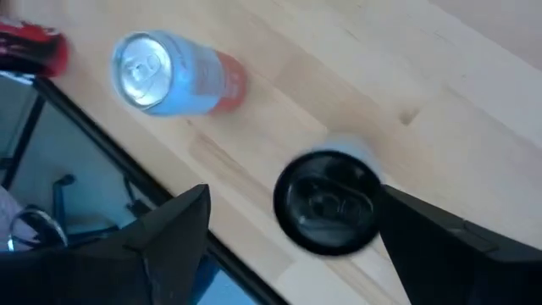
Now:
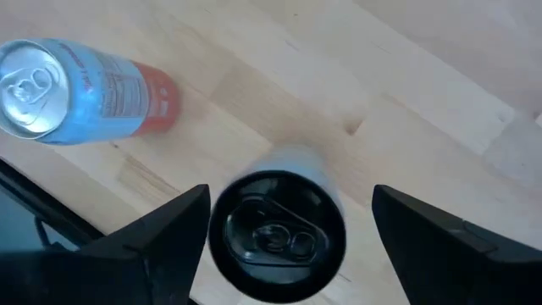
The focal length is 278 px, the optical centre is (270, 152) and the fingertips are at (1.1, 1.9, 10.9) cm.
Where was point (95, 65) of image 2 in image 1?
[190, 54]
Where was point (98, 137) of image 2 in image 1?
[185, 112]
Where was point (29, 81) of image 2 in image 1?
[143, 64]
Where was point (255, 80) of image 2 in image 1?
[316, 68]
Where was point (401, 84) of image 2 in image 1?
[463, 77]
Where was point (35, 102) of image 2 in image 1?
[146, 81]
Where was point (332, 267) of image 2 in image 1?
[373, 230]
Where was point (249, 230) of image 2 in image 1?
[306, 199]
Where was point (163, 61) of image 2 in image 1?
[233, 47]
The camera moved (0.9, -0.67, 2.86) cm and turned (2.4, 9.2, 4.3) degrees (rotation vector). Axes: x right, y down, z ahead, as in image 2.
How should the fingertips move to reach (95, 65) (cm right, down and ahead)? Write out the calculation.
In image 1: (190, 54)
Lens distortion: small
With the camera's turn undone = (190, 54) rotated by (-2.4, -9.2, -4.3) degrees = (133, 69)
Parallax in x = 133 − 95 = 38 px
Pixels from centre = 133 − 270 = -137 px
Depth = (focal length × move right − pixels from centre × move ahead) / parallax = (278 × 0.9 − (-137) × 2.86) / 38 = (250.2 − (-391.82)) / 38 = 642.02 / 38 = 16.9 cm
Right of the camera ≈ -10.8 cm
Down from the camera ≈ -5.3 cm
Offset = (right, down, depth) − fingertips = (-10.8, -5.3, 16.9) − (1.1, 1.9, 10.9) = (-11.9, -7.2, 6.0) cm
Would closing now pinch that exact spot? no
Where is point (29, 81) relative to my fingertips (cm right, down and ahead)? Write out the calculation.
In image 1: (143, 64)
Lens distortion: small
With the camera's turn undone = (143, 64) rotated by (-2.4, -9.2, -4.3) degrees = (80, 81)
Parallax in x = 80 − 29 = 51 px
Pixels from centre = 80 − 270 = -190 px
Depth = (focal length × move right − pixels from centre × move ahead) / parallax = (278 × 0.9 − (-190) × 2.86) / 51 = (250.2 − (-543.4)) / 51 = 793.6 / 51 = 15.6 cm
Right of the camera ≈ -13.7 cm
Down from the camera ≈ -4.0 cm
Offset = (right, down, depth) − fingertips = (-13.7, -4.0, 15.6) − (1.1, 1.9, 10.9) = (-14.8, -5.9, 4.7) cm
Would closing now pinch that exact spot? no
